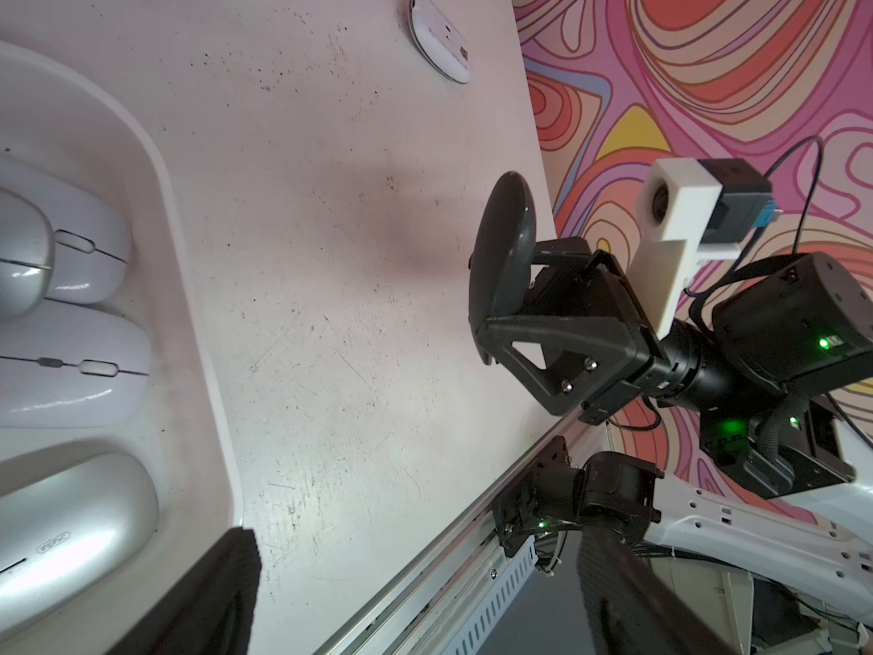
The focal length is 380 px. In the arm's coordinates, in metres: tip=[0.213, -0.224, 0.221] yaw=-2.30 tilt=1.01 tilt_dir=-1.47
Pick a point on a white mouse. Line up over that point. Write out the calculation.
White mouse: pixel (90, 231)
Going straight down, the gripper lands at: (210, 483)
Error right in the picture ≈ -0.063 m
Error up in the picture ≈ 0.121 m
Picture right, in the arm's axes = (cos(yaw), sin(yaw)) = (cos(-2.30), sin(-2.30)) = (-0.666, -0.746)
Picture up, in the arm's axes = (-sin(yaw), cos(yaw)) = (0.746, -0.666)
Move = error right × picture right + error up × picture up = -0.063 × (-0.666, -0.746) + 0.121 × (0.746, -0.666) = (0.132, -0.034) m
Goal = tip + move = (0.213, -0.224) + (0.132, -0.034) = (0.345, -0.258) m
Length of the move = √(0.132² + (-0.034)²) = 0.136 m
Lined up before the move (within 0.02 m)? 0.136 ≥ 0.02, so no
